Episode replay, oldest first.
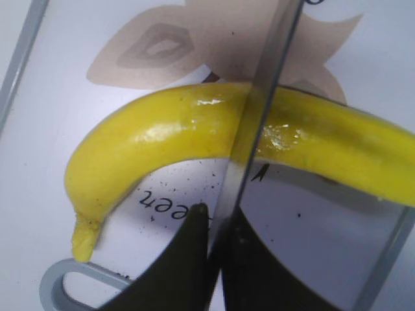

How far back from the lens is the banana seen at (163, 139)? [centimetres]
12.5 centimetres.
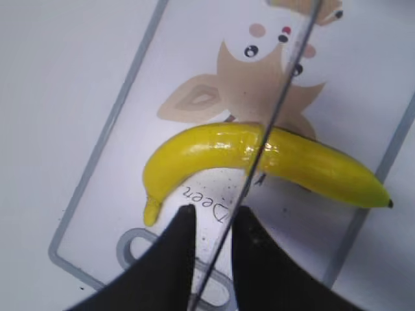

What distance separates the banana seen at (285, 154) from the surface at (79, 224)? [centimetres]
18.4 centimetres.
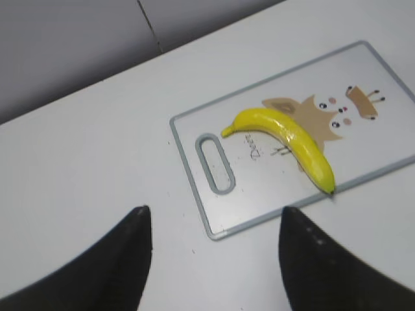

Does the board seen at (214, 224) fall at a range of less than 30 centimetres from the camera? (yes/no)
No.
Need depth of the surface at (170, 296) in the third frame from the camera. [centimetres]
42.3 centimetres.
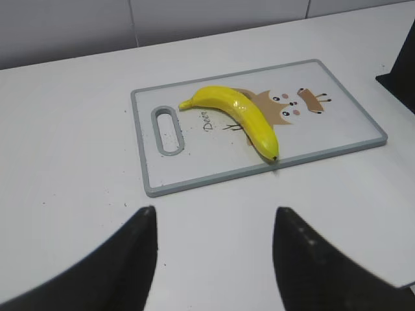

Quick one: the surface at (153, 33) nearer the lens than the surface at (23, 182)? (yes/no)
No.
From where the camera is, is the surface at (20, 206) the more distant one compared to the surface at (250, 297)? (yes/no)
Yes.
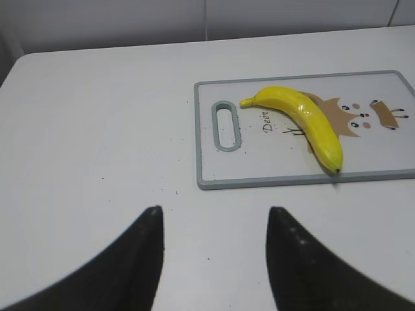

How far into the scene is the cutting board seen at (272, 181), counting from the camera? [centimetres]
40.4 centimetres.
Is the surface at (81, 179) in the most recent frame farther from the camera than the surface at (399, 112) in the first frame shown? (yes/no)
Yes.
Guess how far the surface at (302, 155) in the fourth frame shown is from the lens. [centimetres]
44.3 centimetres.
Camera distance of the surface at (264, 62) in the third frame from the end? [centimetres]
55.6 centimetres.
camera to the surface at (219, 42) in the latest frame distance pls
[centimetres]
64.9 centimetres.
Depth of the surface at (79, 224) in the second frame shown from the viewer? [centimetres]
27.6 centimetres.
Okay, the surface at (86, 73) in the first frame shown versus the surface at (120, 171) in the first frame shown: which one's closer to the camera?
The surface at (120, 171) in the first frame shown.
